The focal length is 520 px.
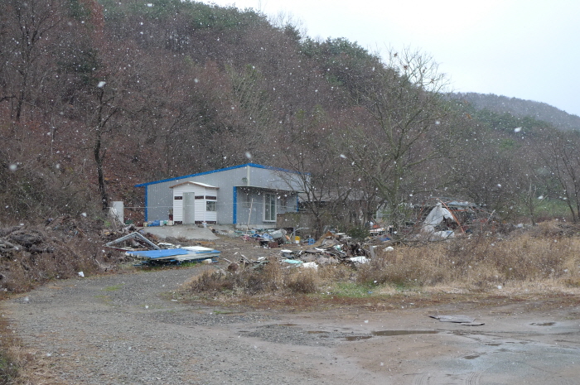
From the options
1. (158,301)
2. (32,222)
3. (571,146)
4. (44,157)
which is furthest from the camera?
(571,146)

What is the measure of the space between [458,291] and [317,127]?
20.3 metres

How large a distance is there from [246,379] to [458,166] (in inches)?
1090

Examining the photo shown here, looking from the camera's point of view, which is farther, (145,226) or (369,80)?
(369,80)

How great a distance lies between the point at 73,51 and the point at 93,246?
72.4 feet

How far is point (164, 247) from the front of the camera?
1992 cm

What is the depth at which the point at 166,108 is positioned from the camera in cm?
3800

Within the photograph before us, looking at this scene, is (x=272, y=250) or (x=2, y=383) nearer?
(x=2, y=383)

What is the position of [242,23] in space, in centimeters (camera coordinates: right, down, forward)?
(-504, -1789, 5459)

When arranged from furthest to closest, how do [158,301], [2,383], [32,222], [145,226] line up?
[145,226] > [32,222] > [158,301] > [2,383]

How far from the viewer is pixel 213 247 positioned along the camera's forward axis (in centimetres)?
2273

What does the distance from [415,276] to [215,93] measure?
30632 millimetres

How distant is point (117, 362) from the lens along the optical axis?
546 centimetres

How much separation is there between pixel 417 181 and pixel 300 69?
89.3ft

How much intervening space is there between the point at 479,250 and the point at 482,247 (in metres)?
0.24

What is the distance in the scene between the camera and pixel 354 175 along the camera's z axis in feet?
87.5

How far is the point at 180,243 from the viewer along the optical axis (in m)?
22.4

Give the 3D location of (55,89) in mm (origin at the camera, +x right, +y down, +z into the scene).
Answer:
(-15795, -6989, 34812)

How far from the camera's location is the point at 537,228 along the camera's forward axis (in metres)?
20.4

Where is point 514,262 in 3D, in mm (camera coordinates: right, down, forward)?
(5760, 1789, 13258)

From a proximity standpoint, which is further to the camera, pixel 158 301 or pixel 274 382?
pixel 158 301

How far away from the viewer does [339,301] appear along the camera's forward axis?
10.5 meters

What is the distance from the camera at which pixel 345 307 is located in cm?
990
